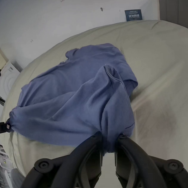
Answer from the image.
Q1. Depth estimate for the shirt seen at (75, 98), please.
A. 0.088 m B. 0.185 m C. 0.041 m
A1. B

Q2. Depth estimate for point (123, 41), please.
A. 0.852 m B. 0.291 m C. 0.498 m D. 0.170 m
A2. B

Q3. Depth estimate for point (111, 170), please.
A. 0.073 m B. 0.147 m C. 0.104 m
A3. C

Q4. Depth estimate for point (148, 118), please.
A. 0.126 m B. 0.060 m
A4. A

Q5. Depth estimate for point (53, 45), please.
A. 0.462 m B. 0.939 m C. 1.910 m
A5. B

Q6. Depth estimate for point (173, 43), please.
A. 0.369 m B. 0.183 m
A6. B

